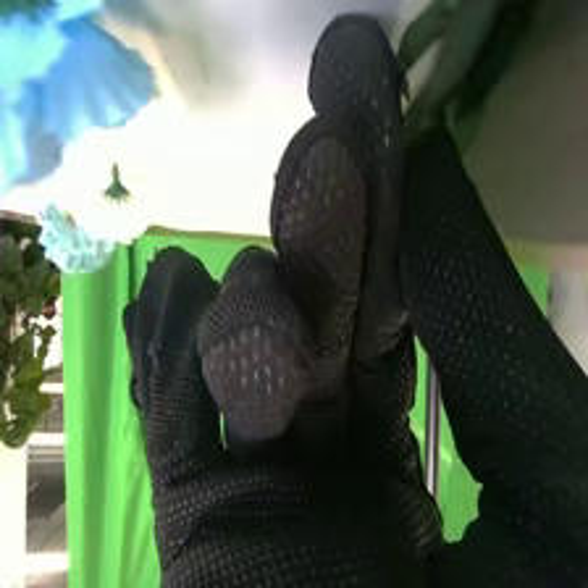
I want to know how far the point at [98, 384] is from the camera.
115.7 centimetres
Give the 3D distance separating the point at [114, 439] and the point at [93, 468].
10.1 centimetres
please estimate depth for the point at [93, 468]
115.8 centimetres
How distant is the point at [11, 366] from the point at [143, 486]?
192.7 centimetres
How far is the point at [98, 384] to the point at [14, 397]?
182.0 centimetres
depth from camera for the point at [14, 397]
228.2 centimetres
